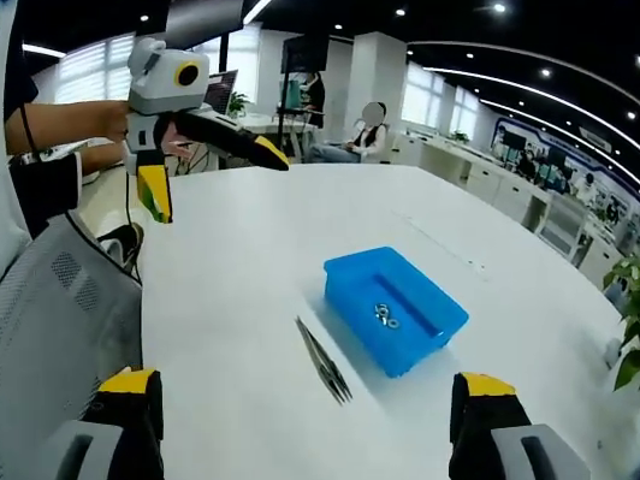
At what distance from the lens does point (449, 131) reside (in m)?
5.300

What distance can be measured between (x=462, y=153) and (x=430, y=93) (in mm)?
3062

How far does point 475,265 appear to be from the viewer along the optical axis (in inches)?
18.67

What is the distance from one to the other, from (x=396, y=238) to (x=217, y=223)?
1.217ft

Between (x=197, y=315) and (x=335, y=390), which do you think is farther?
(x=197, y=315)

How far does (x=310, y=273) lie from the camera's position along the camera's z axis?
1.266 feet

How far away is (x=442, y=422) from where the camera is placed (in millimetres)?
193

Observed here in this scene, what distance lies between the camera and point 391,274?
37.7 centimetres

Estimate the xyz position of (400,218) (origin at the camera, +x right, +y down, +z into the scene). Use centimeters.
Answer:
(20.0, -5.6, 61.5)

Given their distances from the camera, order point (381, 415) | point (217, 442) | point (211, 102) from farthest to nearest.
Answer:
point (211, 102)
point (381, 415)
point (217, 442)

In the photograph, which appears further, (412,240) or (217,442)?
(412,240)

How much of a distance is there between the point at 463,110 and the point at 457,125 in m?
0.508

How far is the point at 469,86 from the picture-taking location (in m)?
4.693

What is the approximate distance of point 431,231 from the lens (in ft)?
1.893

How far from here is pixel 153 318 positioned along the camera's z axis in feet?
0.858

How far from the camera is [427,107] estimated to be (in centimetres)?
479.5

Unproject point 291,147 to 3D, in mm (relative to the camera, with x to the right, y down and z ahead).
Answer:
(-275, -934, 2431)

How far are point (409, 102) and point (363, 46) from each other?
5.401 ft

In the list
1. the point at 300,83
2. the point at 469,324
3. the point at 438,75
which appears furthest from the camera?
the point at 438,75

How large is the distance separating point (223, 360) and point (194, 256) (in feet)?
0.681

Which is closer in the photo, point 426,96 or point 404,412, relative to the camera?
point 404,412

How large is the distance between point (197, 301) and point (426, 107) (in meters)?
5.983

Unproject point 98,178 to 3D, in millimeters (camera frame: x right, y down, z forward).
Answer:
(-3516, -1094, 2835)
